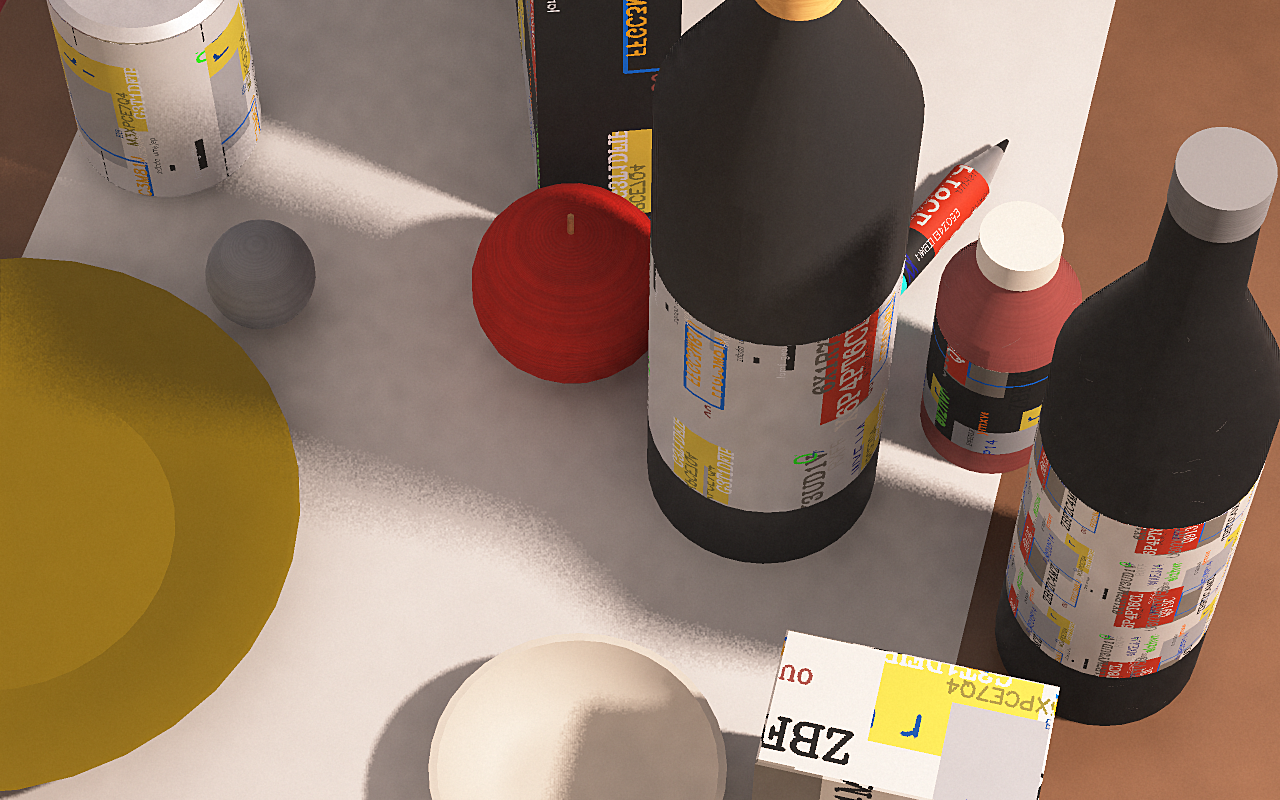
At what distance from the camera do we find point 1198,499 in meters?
1.04

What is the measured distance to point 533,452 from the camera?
124.6 cm

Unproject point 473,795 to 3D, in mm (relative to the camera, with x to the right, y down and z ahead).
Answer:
(-60, 142, 1161)

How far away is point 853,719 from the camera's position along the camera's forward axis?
1.09 metres

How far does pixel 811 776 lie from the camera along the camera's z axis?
1.08 metres

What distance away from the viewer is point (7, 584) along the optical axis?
3.972 ft

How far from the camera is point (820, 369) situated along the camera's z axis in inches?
43.54

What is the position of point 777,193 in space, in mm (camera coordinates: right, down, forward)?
(43, -65, 1019)

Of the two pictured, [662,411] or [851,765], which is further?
[662,411]

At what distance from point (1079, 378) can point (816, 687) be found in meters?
0.15

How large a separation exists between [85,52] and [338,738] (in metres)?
0.28

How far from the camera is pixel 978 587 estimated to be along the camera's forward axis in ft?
4.00

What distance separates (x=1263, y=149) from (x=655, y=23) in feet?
0.99

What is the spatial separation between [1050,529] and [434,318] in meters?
0.29

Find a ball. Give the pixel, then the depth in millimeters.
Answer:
(260, 274), 1241 millimeters

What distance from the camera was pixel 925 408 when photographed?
1240mm

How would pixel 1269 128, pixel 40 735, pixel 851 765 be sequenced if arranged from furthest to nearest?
pixel 1269 128
pixel 40 735
pixel 851 765

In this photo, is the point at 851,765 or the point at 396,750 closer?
the point at 851,765
